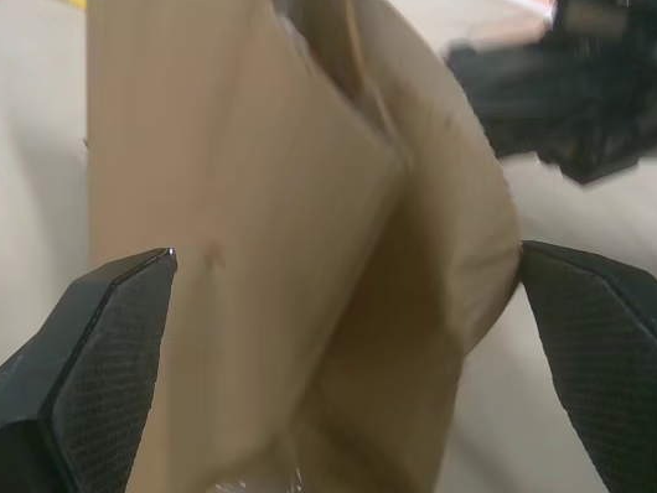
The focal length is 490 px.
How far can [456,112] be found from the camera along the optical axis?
8.2 cm

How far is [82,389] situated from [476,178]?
6.8cm

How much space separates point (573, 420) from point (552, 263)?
1.05 inches

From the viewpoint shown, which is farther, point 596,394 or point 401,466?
point 401,466

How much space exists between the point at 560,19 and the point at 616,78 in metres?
0.024

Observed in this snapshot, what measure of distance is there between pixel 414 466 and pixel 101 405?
7.1 cm

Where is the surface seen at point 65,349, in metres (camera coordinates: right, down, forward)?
(-0.034, 0.013, 0.061)

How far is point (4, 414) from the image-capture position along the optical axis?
0.178ft

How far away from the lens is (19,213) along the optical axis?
0.219 metres

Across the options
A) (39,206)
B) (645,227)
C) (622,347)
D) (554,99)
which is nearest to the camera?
(622,347)

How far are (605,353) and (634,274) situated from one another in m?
0.013

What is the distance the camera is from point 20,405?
5.5cm

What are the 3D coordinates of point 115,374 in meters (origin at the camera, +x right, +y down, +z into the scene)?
(-0.031, 0.019, 0.070)

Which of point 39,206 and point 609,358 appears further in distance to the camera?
point 39,206

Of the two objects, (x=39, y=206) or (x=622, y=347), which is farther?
(x=39, y=206)

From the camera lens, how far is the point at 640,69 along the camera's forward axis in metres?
0.143

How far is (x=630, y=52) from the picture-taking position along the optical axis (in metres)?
0.142

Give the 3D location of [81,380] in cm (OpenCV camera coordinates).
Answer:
(-3.1, 1.7, 6.1)

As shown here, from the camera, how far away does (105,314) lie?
6.8 cm

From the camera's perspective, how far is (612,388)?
74 millimetres

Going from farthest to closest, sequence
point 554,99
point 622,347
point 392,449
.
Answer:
point 554,99 → point 392,449 → point 622,347

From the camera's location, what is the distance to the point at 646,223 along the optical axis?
12.32 inches
